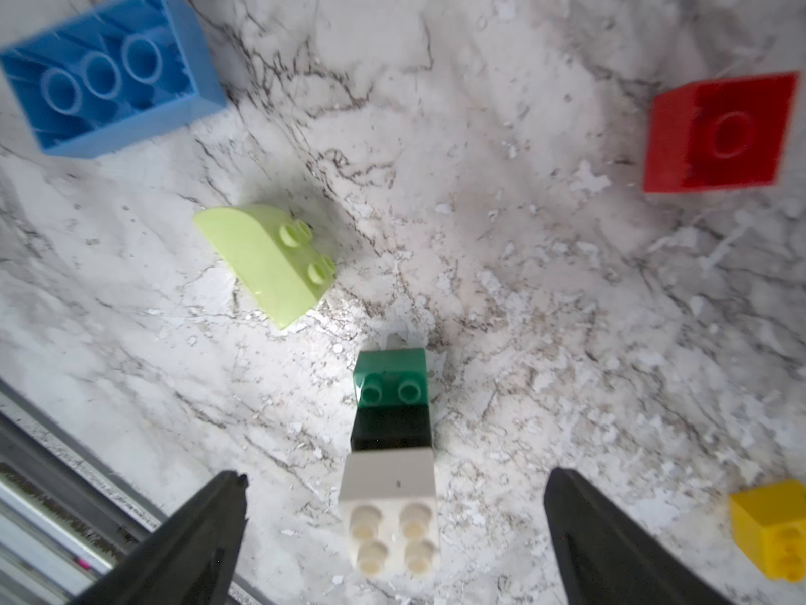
In a horizontally mirrored copy of this shot, the lime brick near (263, 261) sits on which side of the red brick near (721, 133), right or left?
Right.
Measuring horizontal pixel position from the image's left edge, is the lime brick near (263, 261) farther from that edge than the white brick near (391, 486)?
No.
If the white brick near (391, 486) were slid straight toward the red brick near (721, 133), would it move left or right across the image?
Right.
Looking from the camera, where would a wedge on the black brick near (391, 433) stop it from drifting sideways into the long blue brick near (111, 78), right or left?
Left.
If the arm picks up the black brick near (391, 433) and sets it down on the long blue brick near (111, 78), is its sideways motion in the image rightward?
No.
